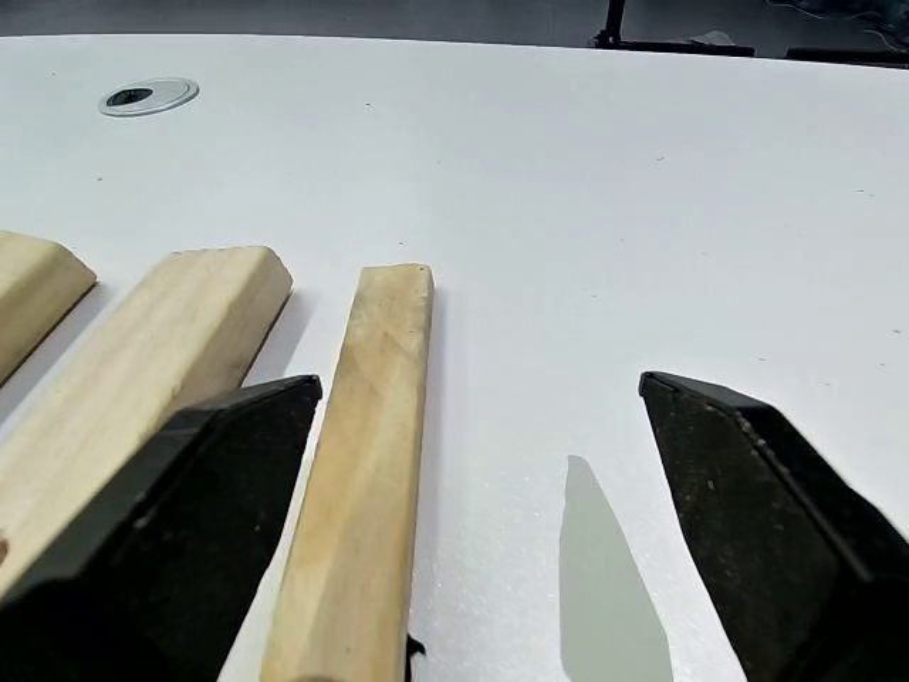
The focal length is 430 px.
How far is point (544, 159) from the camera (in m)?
0.23
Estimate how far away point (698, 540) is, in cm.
7.5
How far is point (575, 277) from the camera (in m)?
0.17
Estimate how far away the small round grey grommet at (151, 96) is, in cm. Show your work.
Real size: about 6.3 cm
Opposite edges: (98, 107), (197, 87)
Size in pixels = sqrt((197 - 98)^2 + (107 - 87)^2) = 101 px
Distance = focal length * real size / size in pixels = 430 * 6.3 / 101 = 26.8 cm
